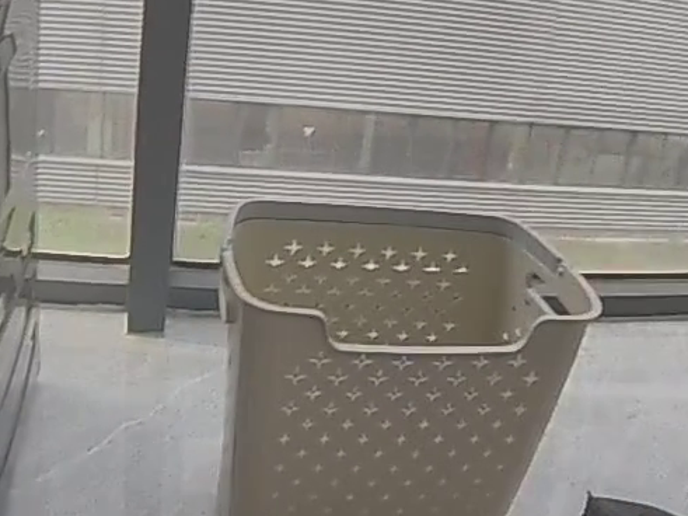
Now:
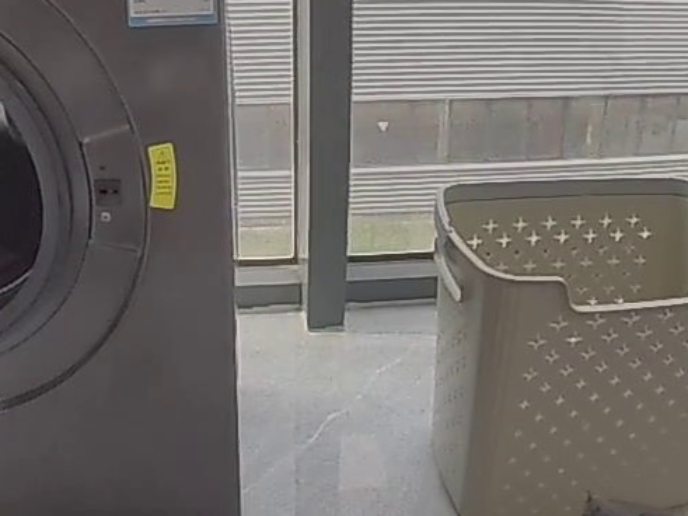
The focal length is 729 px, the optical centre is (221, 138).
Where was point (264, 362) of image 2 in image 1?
[76, 361]
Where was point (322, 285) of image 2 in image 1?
[145, 289]
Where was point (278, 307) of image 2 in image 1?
[103, 306]
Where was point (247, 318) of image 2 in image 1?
[64, 315]
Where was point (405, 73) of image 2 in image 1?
[248, 81]
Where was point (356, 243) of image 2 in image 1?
[189, 249]
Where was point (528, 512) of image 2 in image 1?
out of view
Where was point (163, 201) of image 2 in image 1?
out of view
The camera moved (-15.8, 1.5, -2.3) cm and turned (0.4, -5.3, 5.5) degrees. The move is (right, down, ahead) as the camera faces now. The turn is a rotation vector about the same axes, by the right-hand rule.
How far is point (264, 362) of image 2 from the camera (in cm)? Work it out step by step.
In image 1: (76, 361)
Lens distortion: too large to triangulate
Estimated depth ~ 111.6 cm
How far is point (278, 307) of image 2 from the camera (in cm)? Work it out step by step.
In image 1: (103, 306)
Lens distortion: small
Without the rotation = (103, 306) rotated by (-0.4, 5.3, -5.5) degrees = (188, 317)
Parallax in x = 188 - 278 = -90 px
Pixels from centre = 188 - 221 = -33 px
Depth = (focal length * move right - pixels from centre * move ahead) / parallax = (729 * (-15.8) - (-33) * (-2.3)) / (-90) = (-11518.2 - 75.9) / (-90) = -11594.1 / (-90) = 128.8 cm
